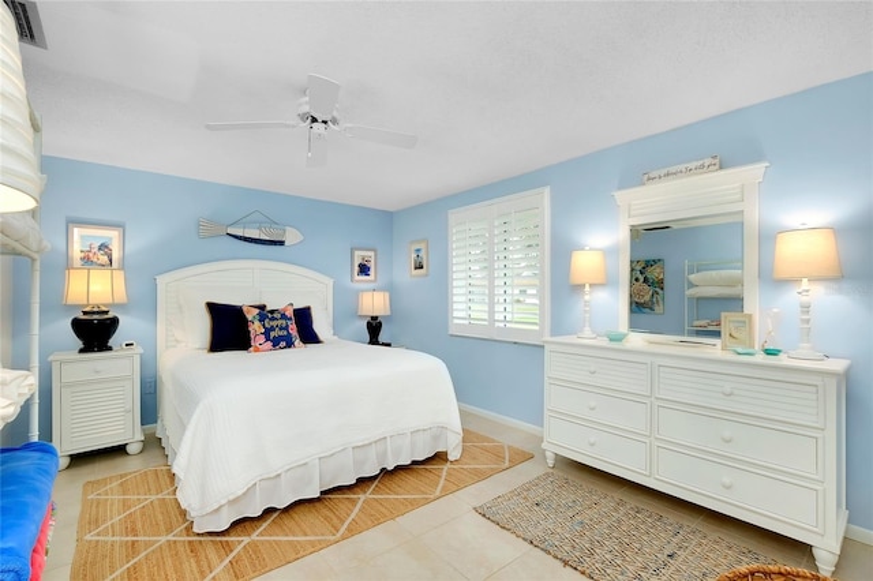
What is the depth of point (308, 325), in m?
3.998
